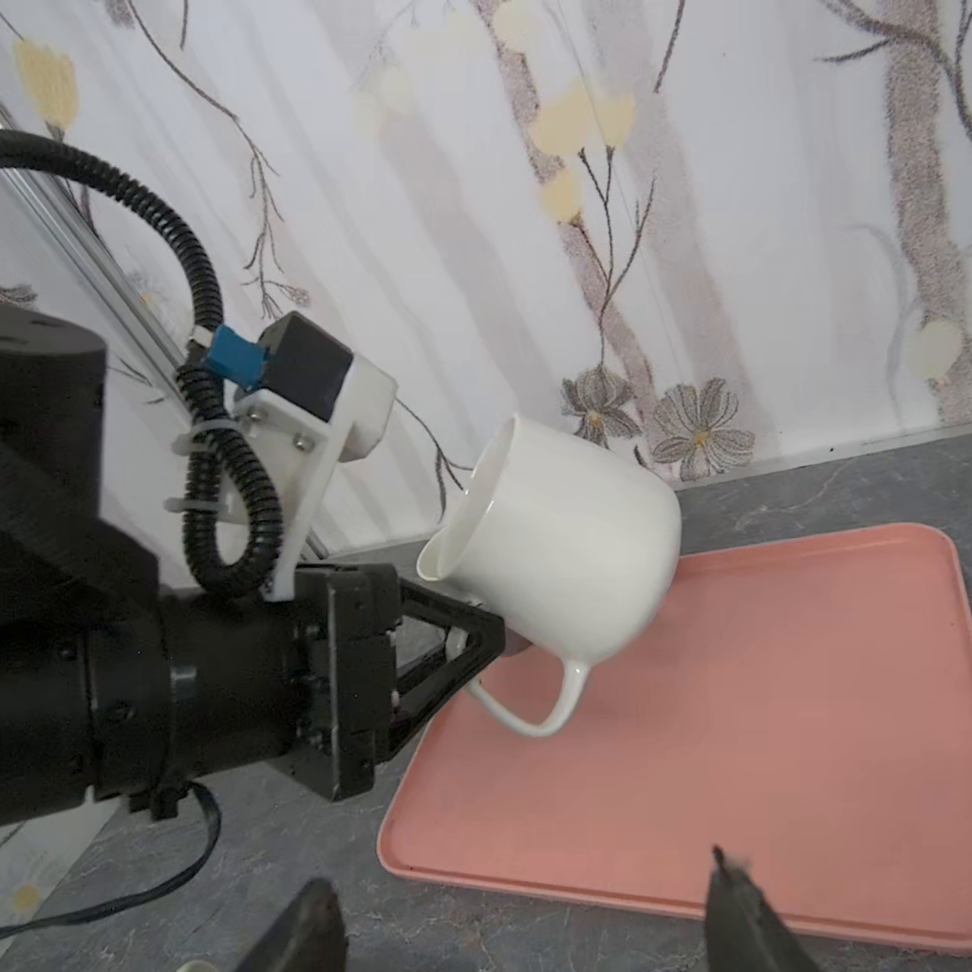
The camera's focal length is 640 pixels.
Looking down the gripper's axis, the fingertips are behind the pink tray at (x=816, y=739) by 8.8 inches.
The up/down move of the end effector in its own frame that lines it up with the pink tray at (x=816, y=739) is 6.9 inches down.
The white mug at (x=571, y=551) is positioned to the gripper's right.
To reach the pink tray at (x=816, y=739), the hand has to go right.
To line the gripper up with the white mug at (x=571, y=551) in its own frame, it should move 1.0 inches right and 1.3 inches down.
